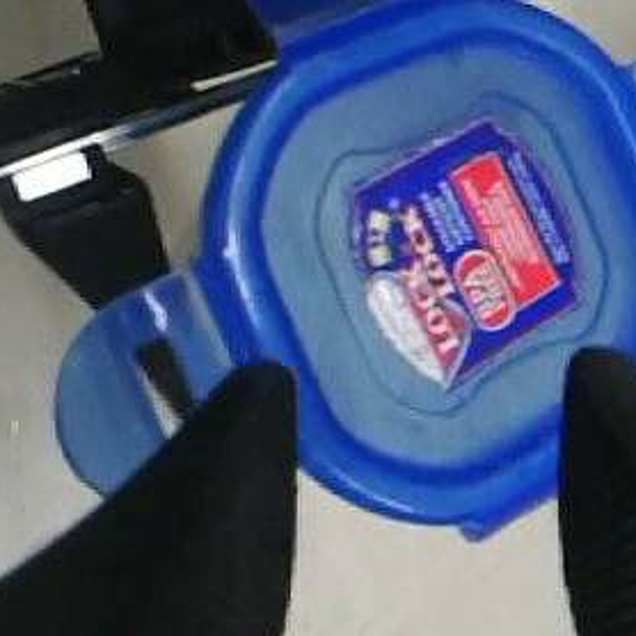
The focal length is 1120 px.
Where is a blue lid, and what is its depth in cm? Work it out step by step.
Location: (454, 202)
Edges: (371, 506), (535, 9)
Apparent size = √((535 − 371)² + (506 − 9)²) = 523 px
Actual size ≈ 10.2 cm
Depth = focal length × actual size ÷ apparent size = 1120 × 10.2 ÷ 523 = 21.8 cm
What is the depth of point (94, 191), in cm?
23.0
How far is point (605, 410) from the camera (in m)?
0.100
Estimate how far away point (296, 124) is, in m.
0.206
